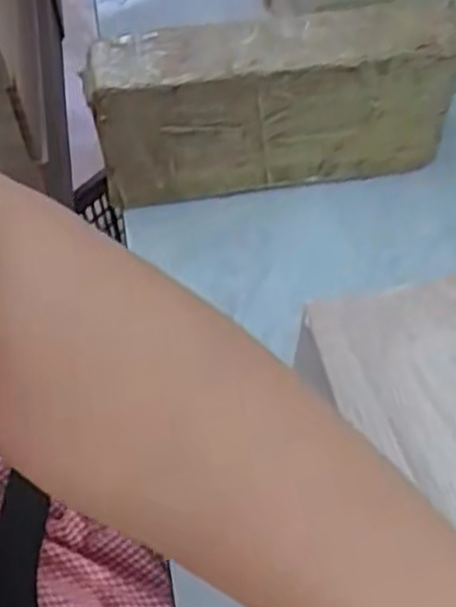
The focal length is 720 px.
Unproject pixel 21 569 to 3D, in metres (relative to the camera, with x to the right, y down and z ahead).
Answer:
(-0.100, 0.128, 0.345)

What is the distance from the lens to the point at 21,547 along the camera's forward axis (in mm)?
361

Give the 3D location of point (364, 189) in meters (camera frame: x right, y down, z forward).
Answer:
(0.089, -0.074, 0.474)

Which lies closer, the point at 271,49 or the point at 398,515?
the point at 398,515

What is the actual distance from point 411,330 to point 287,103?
0.520 feet

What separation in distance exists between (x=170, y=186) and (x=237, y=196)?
0.045 metres

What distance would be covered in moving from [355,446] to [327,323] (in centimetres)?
12.6

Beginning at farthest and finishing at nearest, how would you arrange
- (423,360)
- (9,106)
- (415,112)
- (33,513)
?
(9,106) > (415,112) > (33,513) > (423,360)

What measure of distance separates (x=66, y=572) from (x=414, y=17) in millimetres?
358

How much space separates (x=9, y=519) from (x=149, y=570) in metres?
0.084

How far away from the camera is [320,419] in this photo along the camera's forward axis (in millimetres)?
211

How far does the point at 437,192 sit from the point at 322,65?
0.437ft

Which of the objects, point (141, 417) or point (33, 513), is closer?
point (141, 417)

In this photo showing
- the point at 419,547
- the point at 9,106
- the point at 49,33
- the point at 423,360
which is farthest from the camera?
the point at 49,33

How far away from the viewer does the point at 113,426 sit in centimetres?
20.4

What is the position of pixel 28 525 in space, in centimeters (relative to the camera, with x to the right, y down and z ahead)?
(-10.5, 11.7, 37.6)

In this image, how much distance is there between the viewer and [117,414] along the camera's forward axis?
0.204 meters

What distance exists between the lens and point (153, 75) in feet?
1.270

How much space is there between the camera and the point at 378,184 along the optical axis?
1.565ft

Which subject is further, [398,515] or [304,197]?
[304,197]

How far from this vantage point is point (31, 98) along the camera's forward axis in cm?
67.2

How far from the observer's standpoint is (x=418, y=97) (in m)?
0.425

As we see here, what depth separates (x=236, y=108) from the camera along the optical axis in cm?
40.5
